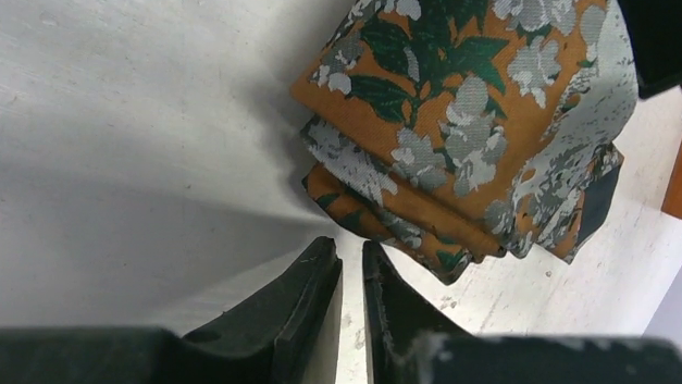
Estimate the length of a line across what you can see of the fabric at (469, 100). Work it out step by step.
Physical size ≈ 7.8 cm
Opposite edges: (309, 123), (634, 77)
Size in pixels = sqrt((634 - 309)^2 + (123 - 77)^2) = 328 px
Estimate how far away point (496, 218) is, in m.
0.113
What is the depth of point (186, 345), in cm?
4.0
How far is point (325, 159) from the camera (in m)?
0.111
